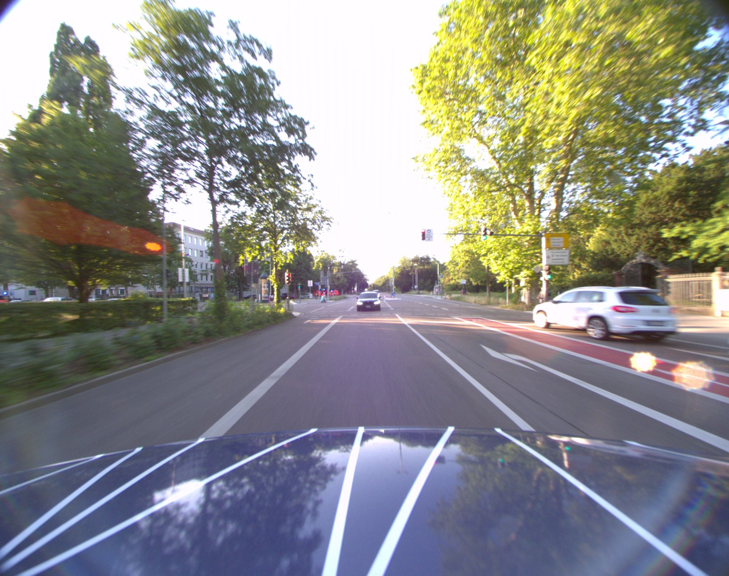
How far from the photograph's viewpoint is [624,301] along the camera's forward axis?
7.74 m

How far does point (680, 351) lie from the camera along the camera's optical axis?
23.6ft

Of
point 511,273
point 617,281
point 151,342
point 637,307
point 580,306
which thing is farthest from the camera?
point 617,281

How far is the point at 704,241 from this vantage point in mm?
13811

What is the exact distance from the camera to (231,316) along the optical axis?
10.4 meters

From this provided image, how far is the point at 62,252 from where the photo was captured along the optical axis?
11.1m

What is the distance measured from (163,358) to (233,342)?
2.80 m

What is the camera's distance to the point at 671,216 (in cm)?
3197

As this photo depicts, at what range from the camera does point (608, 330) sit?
25.7 ft

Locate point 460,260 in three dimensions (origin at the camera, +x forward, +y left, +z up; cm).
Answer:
(2934, -1049, 302)

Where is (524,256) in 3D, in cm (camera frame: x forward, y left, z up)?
(1972, -1171, 227)

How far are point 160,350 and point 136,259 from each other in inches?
396

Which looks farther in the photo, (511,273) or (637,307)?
(511,273)

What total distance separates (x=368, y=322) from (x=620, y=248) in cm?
3353

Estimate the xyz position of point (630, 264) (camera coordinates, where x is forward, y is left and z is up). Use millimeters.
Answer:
(25596, -25146, 2216)

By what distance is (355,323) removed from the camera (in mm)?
13991

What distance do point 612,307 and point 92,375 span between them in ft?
42.6

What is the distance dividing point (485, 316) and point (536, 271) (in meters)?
5.45

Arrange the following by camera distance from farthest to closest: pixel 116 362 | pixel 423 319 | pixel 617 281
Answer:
1. pixel 617 281
2. pixel 423 319
3. pixel 116 362

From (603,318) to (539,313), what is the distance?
2923 mm

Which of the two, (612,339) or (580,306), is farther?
(580,306)

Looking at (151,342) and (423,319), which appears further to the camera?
(423,319)

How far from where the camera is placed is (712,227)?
13307 mm
